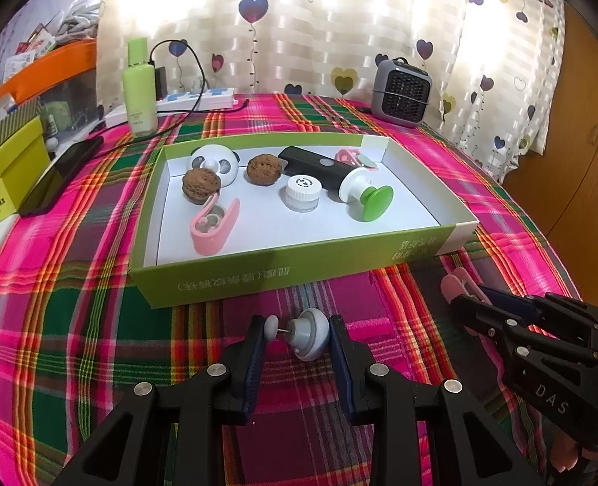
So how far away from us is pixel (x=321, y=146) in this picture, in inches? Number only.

9.5

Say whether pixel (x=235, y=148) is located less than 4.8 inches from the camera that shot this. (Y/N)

N.

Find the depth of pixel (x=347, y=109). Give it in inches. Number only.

17.8

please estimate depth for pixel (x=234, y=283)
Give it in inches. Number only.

4.9

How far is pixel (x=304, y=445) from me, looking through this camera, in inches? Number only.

3.4

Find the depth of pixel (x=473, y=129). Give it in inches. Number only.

27.1

